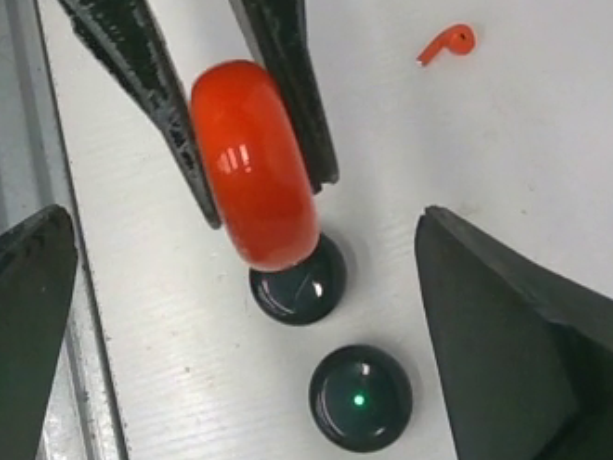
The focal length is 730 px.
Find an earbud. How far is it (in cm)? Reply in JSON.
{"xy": [448, 41], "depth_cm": 38.3}
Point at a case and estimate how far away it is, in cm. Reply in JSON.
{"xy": [255, 162], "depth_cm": 15.2}
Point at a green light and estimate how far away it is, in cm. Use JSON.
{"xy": [361, 399], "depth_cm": 33.6}
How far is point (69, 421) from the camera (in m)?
0.383
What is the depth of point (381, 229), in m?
0.374
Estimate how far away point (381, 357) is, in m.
0.343
